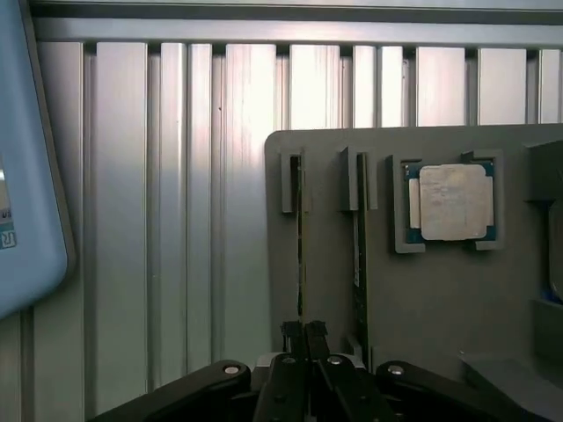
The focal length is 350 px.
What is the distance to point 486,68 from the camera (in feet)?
0.712

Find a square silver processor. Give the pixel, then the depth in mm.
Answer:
(452,202), 196 mm

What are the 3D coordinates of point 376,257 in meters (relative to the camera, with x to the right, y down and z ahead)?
(0.058, 0.025, 0.209)

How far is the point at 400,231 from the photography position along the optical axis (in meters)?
0.199

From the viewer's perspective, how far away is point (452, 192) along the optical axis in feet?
0.642

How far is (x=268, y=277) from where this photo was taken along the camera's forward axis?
213 mm

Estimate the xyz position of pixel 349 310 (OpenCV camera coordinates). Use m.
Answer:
(0.042, 0.057, 0.208)

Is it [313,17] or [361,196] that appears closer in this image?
[361,196]

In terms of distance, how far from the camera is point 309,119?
21.5 centimetres

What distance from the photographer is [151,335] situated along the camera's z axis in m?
0.215

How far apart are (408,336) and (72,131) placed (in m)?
0.241

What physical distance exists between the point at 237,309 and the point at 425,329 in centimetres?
11.6

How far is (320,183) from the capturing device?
0.685ft

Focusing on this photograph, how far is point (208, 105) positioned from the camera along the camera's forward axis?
0.215 meters

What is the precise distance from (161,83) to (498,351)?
10.49 inches

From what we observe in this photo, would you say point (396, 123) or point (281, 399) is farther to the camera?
point (396, 123)

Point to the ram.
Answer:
[300,238]

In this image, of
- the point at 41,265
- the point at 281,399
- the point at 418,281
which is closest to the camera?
the point at 281,399

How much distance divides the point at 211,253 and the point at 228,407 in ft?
0.419
